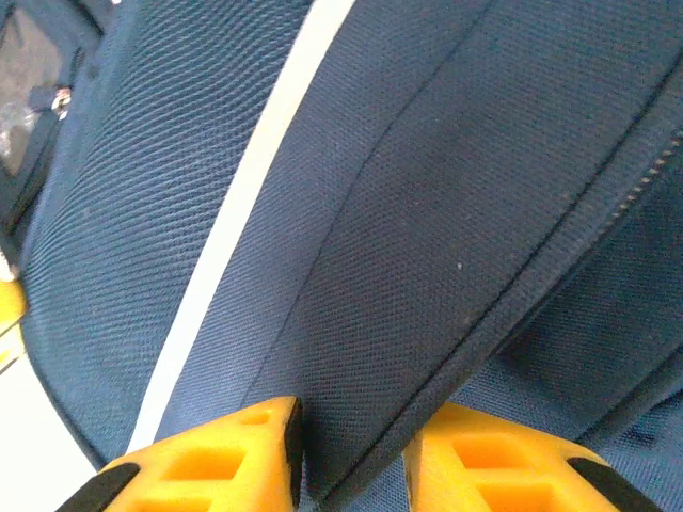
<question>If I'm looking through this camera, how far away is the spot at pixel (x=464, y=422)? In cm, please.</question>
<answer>About 7.5 centimetres.</answer>
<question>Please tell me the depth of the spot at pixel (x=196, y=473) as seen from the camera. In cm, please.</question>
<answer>Looks like 6.9 centimetres.</answer>
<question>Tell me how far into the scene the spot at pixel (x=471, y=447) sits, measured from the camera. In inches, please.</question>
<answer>2.8 inches, roughly.</answer>
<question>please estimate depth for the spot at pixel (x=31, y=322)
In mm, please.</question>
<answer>Looks like 160 millimetres.</answer>
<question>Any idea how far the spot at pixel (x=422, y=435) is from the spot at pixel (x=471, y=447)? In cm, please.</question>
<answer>Close to 0.8 centimetres.</answer>
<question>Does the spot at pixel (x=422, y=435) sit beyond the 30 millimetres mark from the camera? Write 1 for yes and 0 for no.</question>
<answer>1</answer>
